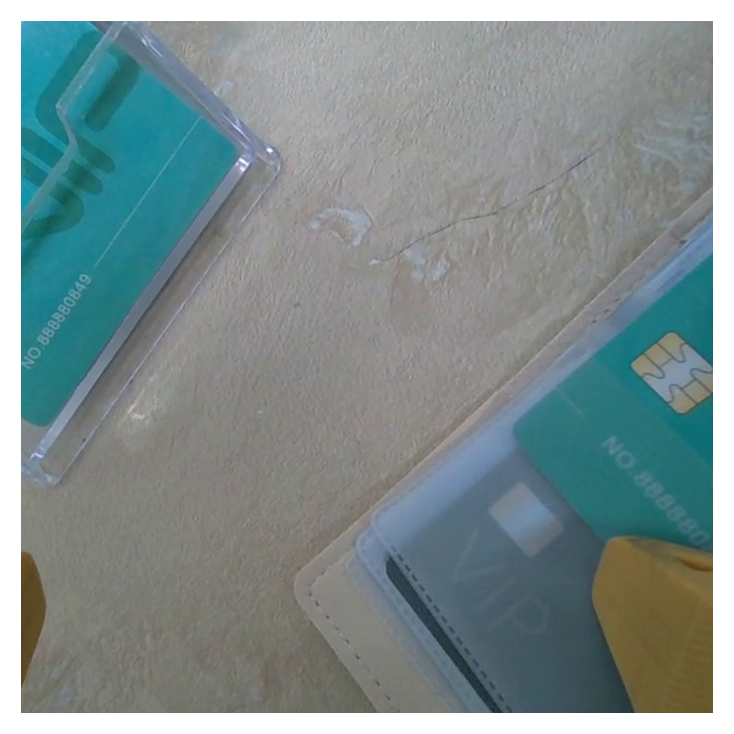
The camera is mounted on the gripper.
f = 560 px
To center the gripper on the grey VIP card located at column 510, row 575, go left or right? Right.
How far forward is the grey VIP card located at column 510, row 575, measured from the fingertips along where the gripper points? 0.2 inches.
